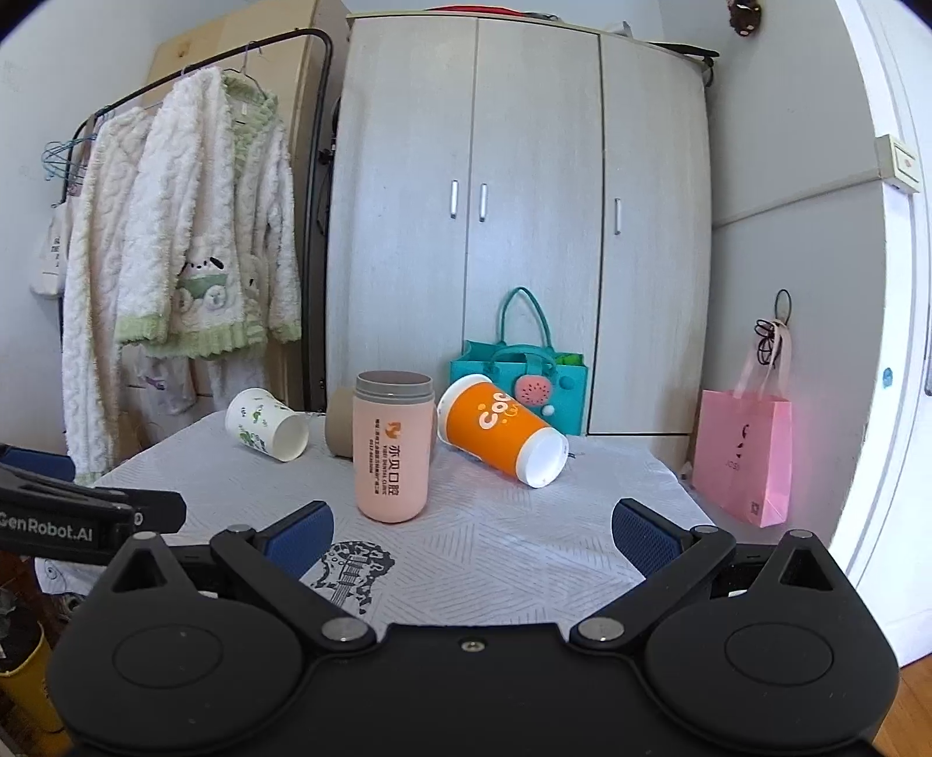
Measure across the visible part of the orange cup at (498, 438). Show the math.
Actual size ≈ 6.9 cm
Edge pixels: (486, 462), (518, 402)
Size in the image = √((518 − 486)² + (462 − 402)²) = 68 px
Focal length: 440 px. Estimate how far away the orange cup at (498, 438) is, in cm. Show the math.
Distance = focal length × actual size ÷ size in the image = 440 × 6.9 ÷ 68 = 44.6 cm
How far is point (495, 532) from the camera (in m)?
0.330
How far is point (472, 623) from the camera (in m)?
0.233
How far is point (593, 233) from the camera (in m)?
1.030
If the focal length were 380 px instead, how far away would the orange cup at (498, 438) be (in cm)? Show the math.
Distance = focal length × actual size ÷ size in the image = 380 × 6.9 ÷ 68 = 38.6 cm
